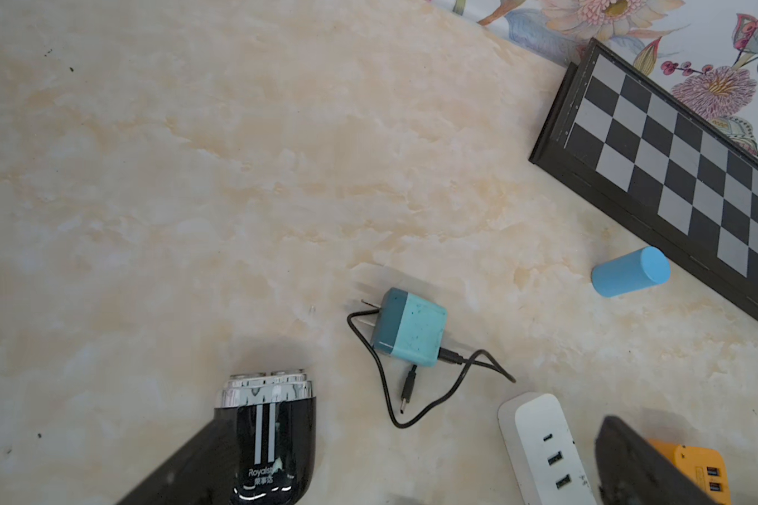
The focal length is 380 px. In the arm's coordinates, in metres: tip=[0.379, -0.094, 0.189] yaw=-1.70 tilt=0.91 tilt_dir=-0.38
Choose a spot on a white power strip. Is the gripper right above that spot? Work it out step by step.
White power strip: pixel (549, 458)
Going straight down, the gripper lands at: (337, 416)
Offset right in the picture ≈ 0.142 m
Offset up in the picture ≈ -0.026 m
Picture right, in the arm's axes = (cos(yaw), sin(yaw)) = (cos(-1.70), sin(-1.70)) = (-0.129, -0.992)
Picture up, in the arm's axes = (-sin(yaw), cos(yaw)) = (0.992, -0.129)
Move = offset right * picture right + offset up * picture up = 0.142 * (-0.129, -0.992) + (-0.026) * (0.992, -0.129) = (-0.044, -0.138) m
Goal = tip + move = (0.379, -0.094) + (-0.044, -0.138) = (0.335, -0.232) m
Length of the move = sqrt((-0.044)^2 + (-0.138)^2) = 0.145 m
Lined up (within 0.02 m)? 0.145 >= 0.02, so no
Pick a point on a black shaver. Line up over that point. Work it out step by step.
Black shaver: pixel (267, 451)
Going straight down, the gripper lands at: (337, 416)
Offset right in the picture ≈ -0.040 m
Offset up in the picture ≈ -0.015 m
Picture right, in the arm's axes = (cos(yaw), sin(yaw)) = (cos(-1.70), sin(-1.70)) = (-0.129, -0.992)
Picture up, in the arm's axes = (-sin(yaw), cos(yaw)) = (0.992, -0.129)
Move = offset right * picture right + offset up * picture up = -0.040 * (-0.129, -0.992) + (-0.015) * (0.992, -0.129) = (-0.010, 0.042) m
Goal = tip + move = (0.379, -0.094) + (-0.010, 0.042) = (0.369, -0.052) m
Length of the move = sqrt((-0.010)^2 + 0.042^2) = 0.043 m
Lined up to begin with (within 0.02 m)? 0.043 >= 0.02, so no
